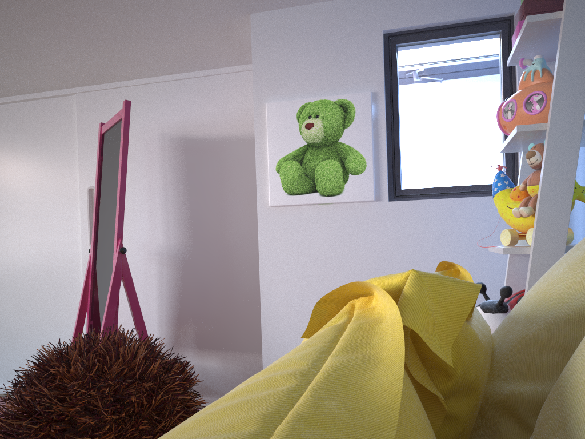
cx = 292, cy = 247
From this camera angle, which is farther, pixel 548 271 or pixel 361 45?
pixel 361 45

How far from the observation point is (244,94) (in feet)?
8.51

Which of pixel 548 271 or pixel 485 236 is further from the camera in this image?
pixel 485 236

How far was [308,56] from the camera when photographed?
2124 mm

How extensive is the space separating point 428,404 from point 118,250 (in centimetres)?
186

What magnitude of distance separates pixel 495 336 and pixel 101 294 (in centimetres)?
204

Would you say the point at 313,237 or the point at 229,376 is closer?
the point at 313,237

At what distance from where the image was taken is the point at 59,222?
293 centimetres

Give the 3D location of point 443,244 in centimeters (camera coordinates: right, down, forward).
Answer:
(60, -1, 199)

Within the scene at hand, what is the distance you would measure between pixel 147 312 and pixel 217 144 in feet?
3.24

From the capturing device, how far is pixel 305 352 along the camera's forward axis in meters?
0.37

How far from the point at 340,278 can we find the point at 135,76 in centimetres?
159

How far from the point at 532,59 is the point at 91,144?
2.28 m

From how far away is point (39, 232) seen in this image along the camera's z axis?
297 cm

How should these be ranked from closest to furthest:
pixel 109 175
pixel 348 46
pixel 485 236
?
pixel 485 236, pixel 348 46, pixel 109 175

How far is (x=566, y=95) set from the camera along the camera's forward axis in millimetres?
1213

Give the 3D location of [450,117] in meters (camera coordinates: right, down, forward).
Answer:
(0.64, -0.52, 2.04)

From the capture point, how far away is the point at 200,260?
2.68m

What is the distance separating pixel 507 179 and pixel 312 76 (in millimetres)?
977

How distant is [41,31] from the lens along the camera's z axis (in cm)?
235

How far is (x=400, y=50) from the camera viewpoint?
82.0 inches

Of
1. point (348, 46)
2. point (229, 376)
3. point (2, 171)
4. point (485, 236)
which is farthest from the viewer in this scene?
point (2, 171)

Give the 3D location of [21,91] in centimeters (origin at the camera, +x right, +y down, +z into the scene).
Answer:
(-155, -90, 290)
